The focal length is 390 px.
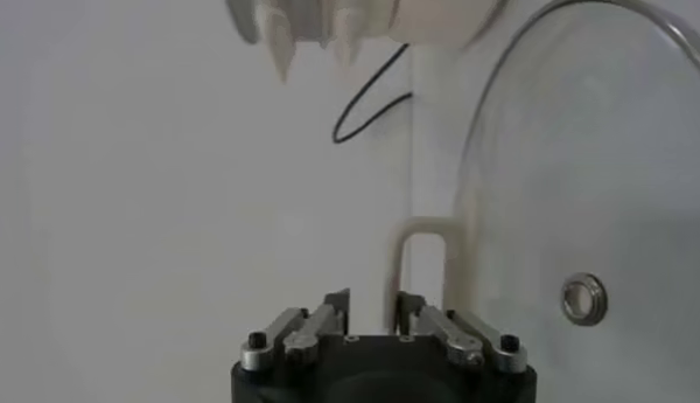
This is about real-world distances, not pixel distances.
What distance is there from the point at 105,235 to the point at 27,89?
26.2 centimetres

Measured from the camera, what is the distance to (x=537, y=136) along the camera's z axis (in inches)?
10.48

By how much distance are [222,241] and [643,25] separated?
22.09 inches

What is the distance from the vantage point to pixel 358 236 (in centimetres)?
62.5

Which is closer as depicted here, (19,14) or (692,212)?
(692,212)

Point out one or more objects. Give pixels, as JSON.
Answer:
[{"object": "round glass lid", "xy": [585, 167]}]

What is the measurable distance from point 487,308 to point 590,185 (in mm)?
169

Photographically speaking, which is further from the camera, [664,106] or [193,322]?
[193,322]

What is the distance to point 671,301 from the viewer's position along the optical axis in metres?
0.16

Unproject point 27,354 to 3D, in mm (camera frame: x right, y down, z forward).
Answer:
(-475, 225, 558)

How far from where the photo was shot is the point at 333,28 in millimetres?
314

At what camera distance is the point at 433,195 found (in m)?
0.52

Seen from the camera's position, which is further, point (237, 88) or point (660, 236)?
point (237, 88)

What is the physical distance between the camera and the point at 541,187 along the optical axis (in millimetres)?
259

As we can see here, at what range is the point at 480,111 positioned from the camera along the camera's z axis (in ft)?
1.20

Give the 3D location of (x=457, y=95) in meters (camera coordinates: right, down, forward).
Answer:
(0.121, -0.119, 0.432)

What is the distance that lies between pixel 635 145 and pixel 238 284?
1.779 ft

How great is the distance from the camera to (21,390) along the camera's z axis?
551 mm
